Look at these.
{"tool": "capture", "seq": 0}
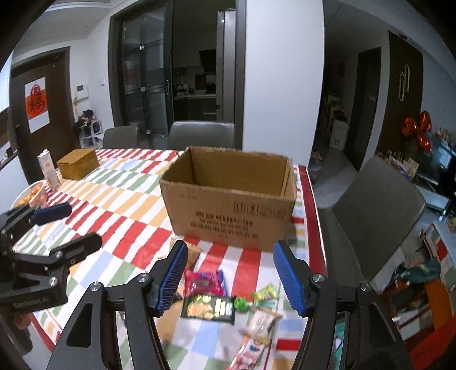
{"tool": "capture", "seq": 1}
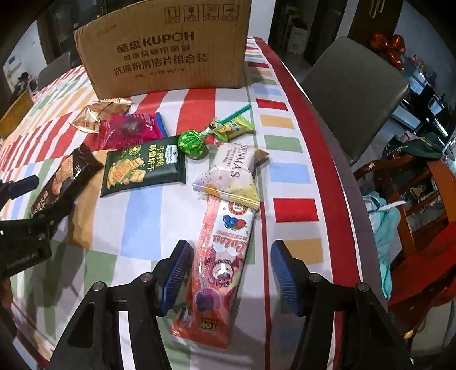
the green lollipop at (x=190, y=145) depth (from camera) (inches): 5.6
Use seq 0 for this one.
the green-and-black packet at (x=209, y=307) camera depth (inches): 9.5
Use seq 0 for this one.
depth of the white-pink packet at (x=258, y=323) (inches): 8.1
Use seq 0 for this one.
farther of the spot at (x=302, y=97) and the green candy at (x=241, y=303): spot at (x=302, y=97)
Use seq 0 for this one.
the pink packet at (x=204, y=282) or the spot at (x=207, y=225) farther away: spot at (x=207, y=225)
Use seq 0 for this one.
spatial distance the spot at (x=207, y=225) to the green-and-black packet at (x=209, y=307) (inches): 6.0
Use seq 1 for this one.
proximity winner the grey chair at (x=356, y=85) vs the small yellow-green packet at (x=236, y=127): small yellow-green packet
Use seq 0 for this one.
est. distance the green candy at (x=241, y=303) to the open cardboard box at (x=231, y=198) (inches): 6.6
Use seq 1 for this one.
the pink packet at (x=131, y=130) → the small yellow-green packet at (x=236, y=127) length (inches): 4.2
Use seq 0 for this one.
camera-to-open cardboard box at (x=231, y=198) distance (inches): 10.6
